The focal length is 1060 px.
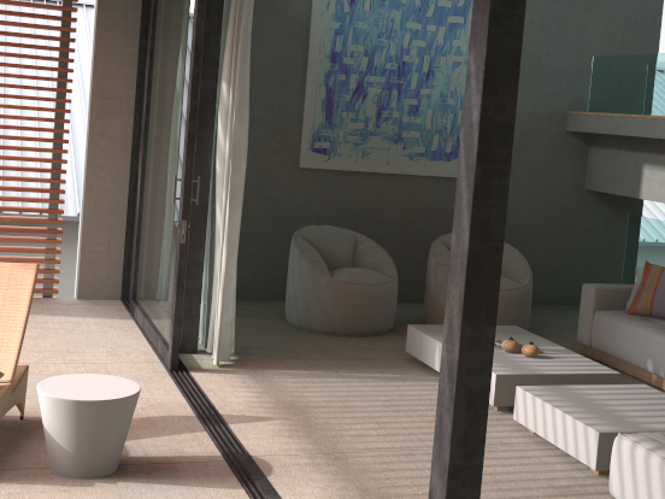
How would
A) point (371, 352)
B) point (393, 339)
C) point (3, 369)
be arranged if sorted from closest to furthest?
point (3, 369) < point (371, 352) < point (393, 339)

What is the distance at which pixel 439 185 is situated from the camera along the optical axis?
1016cm

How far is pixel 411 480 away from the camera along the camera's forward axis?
5.29 m

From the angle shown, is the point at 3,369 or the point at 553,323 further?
the point at 553,323

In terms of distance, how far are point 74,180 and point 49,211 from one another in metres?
3.51

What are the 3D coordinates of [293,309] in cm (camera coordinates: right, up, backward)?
(-31, -48, -866)

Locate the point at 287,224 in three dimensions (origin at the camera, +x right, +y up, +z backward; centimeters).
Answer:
(-41, 23, -975)

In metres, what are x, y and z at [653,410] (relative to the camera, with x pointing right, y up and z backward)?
(1.80, -0.90, -5.97)

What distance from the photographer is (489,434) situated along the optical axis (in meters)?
6.15

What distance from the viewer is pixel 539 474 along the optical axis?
217 inches

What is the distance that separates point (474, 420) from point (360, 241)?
5.85 meters

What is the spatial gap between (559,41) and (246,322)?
4.26 meters

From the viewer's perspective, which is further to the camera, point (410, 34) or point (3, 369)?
point (410, 34)

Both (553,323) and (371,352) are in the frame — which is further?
(553,323)

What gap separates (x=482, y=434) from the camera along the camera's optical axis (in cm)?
334

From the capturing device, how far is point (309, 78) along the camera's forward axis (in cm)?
957

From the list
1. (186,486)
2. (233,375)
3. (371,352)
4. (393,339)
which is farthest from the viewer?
(393,339)

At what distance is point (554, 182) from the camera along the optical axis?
1054 centimetres

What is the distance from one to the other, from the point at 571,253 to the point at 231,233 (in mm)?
4695

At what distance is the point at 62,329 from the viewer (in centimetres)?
808

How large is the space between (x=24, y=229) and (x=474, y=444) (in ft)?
21.5

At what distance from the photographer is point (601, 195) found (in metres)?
10.7

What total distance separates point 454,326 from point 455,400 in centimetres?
23
